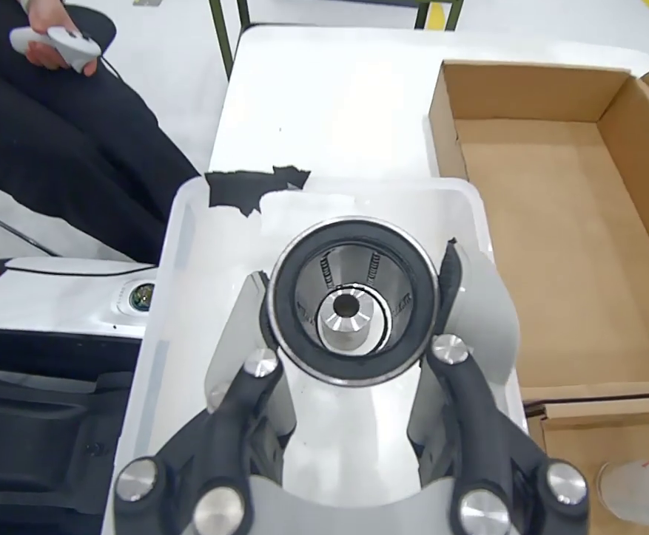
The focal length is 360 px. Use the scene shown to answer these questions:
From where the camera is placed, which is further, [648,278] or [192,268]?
[648,278]

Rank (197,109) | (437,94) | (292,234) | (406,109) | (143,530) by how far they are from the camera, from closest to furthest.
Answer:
(143,530), (292,234), (437,94), (406,109), (197,109)

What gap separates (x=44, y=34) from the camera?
530 mm

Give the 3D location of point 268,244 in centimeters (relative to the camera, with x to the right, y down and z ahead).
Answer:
(-4.8, -1.8, 29.8)

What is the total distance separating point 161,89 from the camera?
1.332 m

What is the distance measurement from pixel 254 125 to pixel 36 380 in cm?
59.3

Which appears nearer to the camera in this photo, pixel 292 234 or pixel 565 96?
pixel 292 234

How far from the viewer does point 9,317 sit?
0.555 m

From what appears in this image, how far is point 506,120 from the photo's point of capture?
1.258 ft

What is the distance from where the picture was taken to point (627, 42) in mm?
1478

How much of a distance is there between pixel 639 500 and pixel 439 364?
0.218 metres

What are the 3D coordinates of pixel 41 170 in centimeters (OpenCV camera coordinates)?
(-41.6, -14.1, 54.7)

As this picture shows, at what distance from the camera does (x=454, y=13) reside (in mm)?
898

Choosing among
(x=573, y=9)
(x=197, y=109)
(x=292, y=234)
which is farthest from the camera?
(x=573, y=9)

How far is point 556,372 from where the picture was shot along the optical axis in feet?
0.838

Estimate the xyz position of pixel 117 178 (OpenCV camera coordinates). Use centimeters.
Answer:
(-34.0, -14.4, 61.0)

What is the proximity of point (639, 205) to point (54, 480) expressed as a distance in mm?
827

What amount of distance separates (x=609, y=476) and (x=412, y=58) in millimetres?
485

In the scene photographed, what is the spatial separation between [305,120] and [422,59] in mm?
186

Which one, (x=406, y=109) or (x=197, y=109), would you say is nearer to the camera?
(x=406, y=109)

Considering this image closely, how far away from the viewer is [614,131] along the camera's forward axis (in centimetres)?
34.8

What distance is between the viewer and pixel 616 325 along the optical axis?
10.56 inches

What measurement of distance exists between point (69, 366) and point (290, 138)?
0.535 metres
